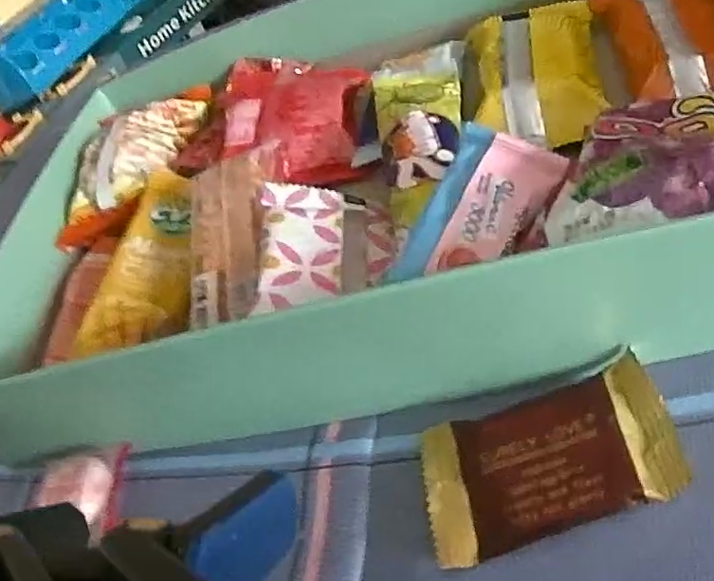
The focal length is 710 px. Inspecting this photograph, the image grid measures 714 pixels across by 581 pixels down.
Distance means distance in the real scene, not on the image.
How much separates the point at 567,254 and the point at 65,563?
0.136 meters

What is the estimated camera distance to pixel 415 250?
9.13 inches

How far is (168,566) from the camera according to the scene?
80 mm

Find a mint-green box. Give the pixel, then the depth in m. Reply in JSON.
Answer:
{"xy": [399, 349], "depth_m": 0.207}

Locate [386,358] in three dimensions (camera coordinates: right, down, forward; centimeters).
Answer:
(0.9, 2.0, 21.0)

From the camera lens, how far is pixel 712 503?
0.542ft

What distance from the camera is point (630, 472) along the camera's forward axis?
6.86 inches

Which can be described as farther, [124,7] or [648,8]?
[124,7]

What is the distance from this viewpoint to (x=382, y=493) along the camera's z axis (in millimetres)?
215

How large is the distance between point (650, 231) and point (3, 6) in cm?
96.0

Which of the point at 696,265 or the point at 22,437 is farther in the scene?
the point at 22,437

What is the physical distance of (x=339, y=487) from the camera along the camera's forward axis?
223 mm

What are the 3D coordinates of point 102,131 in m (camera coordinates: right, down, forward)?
(-0.153, -0.092, 0.392)

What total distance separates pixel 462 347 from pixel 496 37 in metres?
0.188

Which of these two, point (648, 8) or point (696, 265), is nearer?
point (696, 265)

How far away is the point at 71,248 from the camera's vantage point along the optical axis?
1.252 ft

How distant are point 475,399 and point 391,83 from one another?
0.162 metres

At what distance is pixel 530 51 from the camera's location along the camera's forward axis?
0.301 metres
